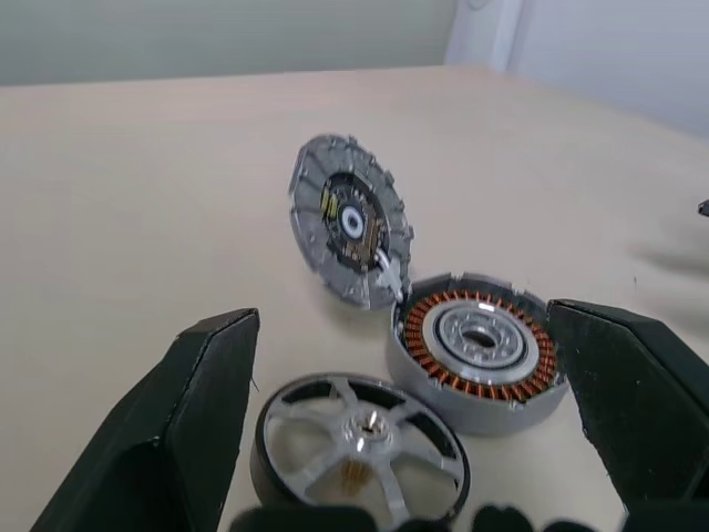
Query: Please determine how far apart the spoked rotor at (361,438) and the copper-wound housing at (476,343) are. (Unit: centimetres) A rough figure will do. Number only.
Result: 8
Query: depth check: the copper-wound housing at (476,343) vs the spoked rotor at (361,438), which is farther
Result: copper-wound housing
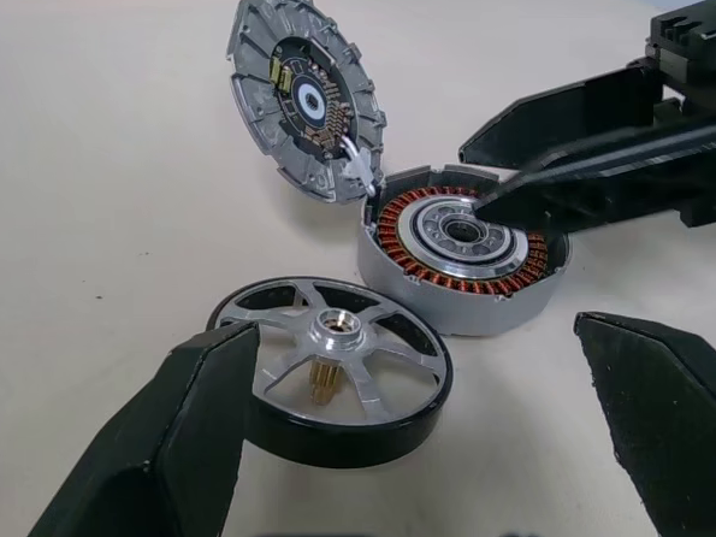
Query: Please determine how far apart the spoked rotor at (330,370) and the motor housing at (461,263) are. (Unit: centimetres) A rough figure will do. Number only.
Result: 7
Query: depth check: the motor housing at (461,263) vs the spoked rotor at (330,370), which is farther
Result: motor housing
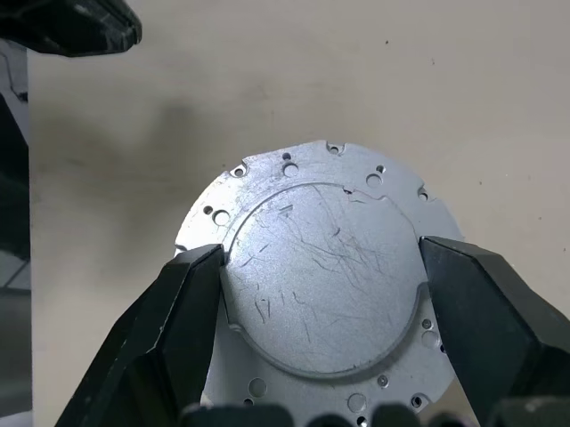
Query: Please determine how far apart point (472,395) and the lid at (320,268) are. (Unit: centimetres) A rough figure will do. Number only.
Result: 4
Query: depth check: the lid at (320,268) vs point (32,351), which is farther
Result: point (32,351)
